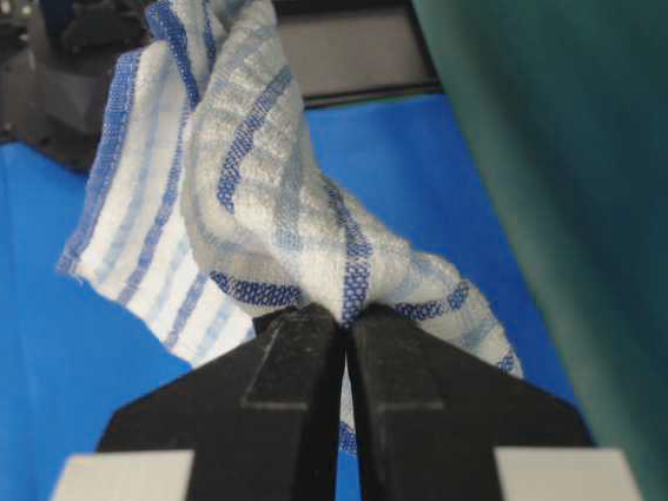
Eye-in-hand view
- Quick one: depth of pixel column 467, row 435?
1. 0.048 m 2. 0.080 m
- 2
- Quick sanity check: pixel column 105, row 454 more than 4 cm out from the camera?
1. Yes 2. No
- 1
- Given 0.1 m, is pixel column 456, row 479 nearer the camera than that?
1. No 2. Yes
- 2
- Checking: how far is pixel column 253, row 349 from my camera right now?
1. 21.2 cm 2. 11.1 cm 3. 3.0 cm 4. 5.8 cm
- 2
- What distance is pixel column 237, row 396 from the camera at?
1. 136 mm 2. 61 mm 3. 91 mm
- 3
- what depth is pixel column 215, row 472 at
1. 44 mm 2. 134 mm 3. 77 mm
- 3
